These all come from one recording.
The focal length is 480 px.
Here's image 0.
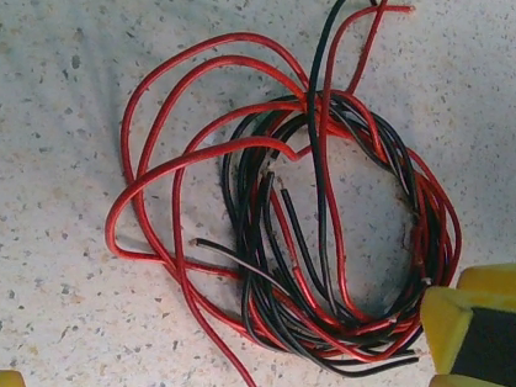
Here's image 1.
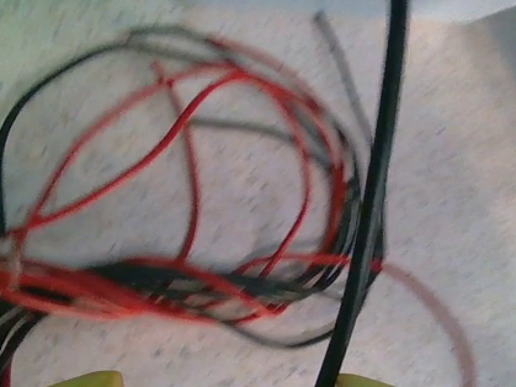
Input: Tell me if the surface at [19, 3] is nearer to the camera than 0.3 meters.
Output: yes
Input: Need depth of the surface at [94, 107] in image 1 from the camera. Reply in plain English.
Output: It's 0.207 meters away.
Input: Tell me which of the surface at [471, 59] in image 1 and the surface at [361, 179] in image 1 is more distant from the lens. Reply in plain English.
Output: The surface at [471, 59] in image 1 is further.
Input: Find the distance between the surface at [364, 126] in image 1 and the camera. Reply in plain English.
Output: It's 0.307 meters away.
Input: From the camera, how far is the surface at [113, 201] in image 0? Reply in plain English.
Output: About 0.192 meters.
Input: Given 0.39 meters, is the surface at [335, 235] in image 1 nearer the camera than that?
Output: yes
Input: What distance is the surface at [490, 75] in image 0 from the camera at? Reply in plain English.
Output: Approximately 0.336 meters.
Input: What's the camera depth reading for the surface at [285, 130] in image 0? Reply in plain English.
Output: Maybe 0.233 meters.
